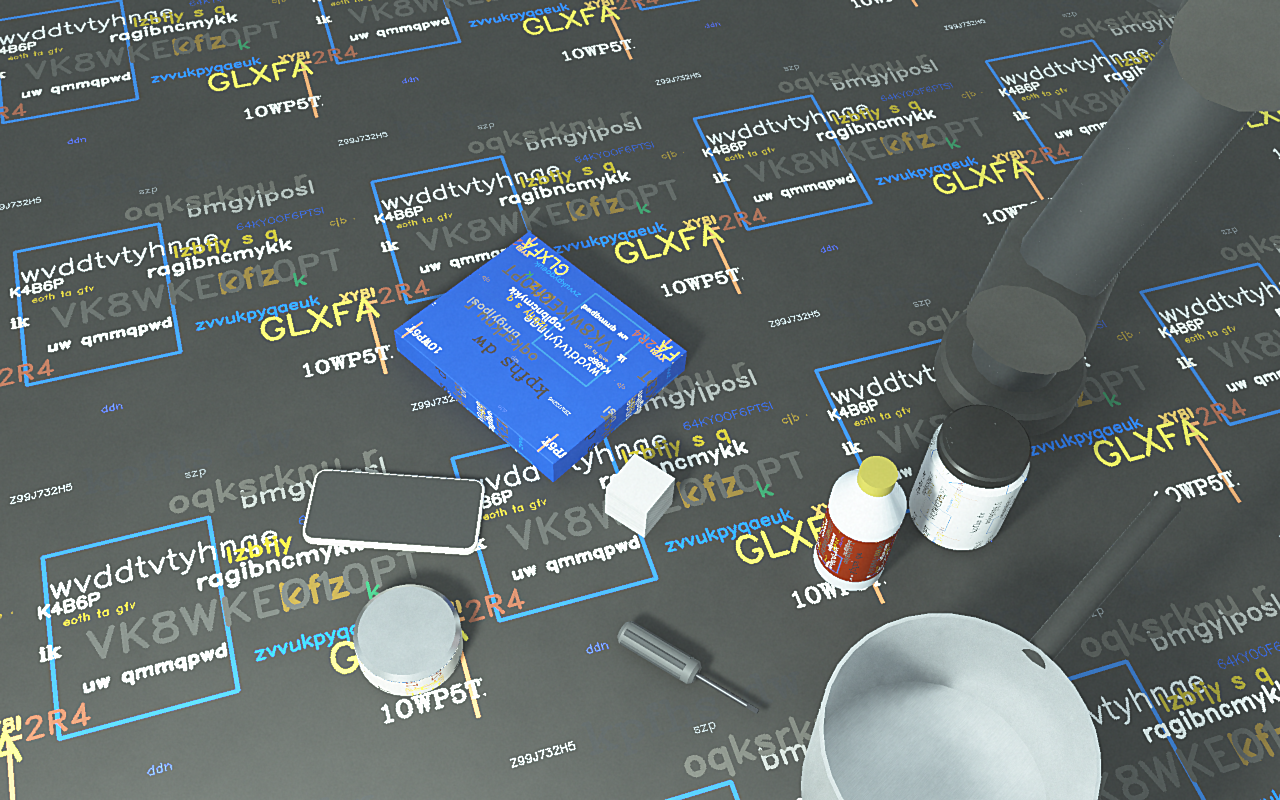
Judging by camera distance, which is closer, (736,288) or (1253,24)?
(1253,24)

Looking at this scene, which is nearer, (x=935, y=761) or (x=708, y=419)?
(x=935, y=761)

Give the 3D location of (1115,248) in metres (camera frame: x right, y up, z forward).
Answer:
(0.373, 0.119, 1.092)

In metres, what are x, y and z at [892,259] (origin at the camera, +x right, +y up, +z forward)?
(0.253, 0.141, 1.398)

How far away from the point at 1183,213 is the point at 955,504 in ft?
1.69

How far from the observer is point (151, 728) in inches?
42.75

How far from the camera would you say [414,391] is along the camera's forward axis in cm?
128.0

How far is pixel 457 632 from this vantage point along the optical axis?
110.8 cm

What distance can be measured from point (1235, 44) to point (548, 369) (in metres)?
0.63

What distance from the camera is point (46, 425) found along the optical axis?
1.24m

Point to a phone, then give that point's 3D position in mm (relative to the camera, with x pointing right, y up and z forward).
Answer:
(394,512), at (-211, -97, 1197)

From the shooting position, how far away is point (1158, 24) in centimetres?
162.6

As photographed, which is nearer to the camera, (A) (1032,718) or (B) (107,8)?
(A) (1032,718)

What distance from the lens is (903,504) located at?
111.2 centimetres

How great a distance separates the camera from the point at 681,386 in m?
1.30

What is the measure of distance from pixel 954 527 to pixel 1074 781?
236mm

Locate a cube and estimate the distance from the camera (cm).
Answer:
(639, 495), 117.8 cm

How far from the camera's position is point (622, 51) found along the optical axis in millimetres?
1558

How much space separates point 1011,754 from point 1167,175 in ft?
1.51
